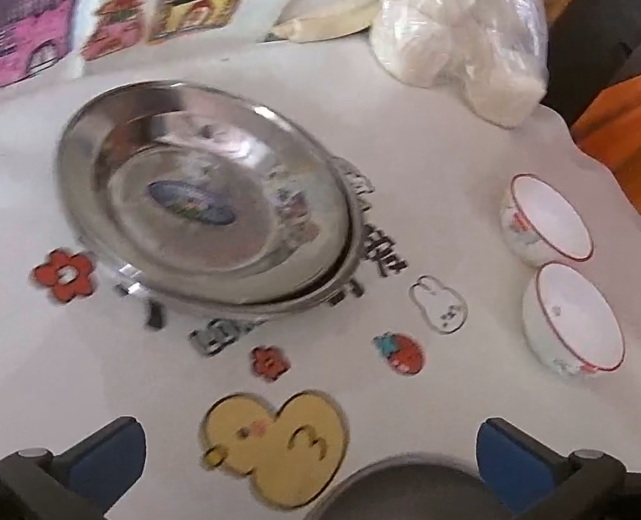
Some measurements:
**Question:** Which of these is closer to the viewer: the spot at pixel x=174, y=403 or the spot at pixel x=343, y=16?
[A] the spot at pixel x=343, y=16
[B] the spot at pixel x=174, y=403
**Answer:** B

**Question:** what is distance between the spot at pixel x=469, y=156 and the spot at pixel x=174, y=403
[A] 0.36m
[B] 0.21m
**Answer:** A

**Question:** Quick one: depth of the spot at pixel x=469, y=156?
[A] 0.47m
[B] 0.23m
**Answer:** A

**Question:** Give me the range from the camera to the spot at pixel x=254, y=44.
[A] 0.43m
[B] 2.06m
[C] 0.94m
**Answer:** A

**Question:** Please report the distance between the lens and the spot at pixel x=71, y=206.
[A] 0.13m
[B] 0.22m
**Answer:** B

**Question:** Report the depth value at the spot at pixel x=330, y=332.
[A] 0.06m
[B] 0.10m
[C] 0.16m
[D] 0.28m
**Answer:** D

**Question:** what is distance of the spot at pixel x=306, y=163 to the camera
[A] 0.13m
[B] 0.08m
[C] 0.32m
[D] 0.20m
**Answer:** C

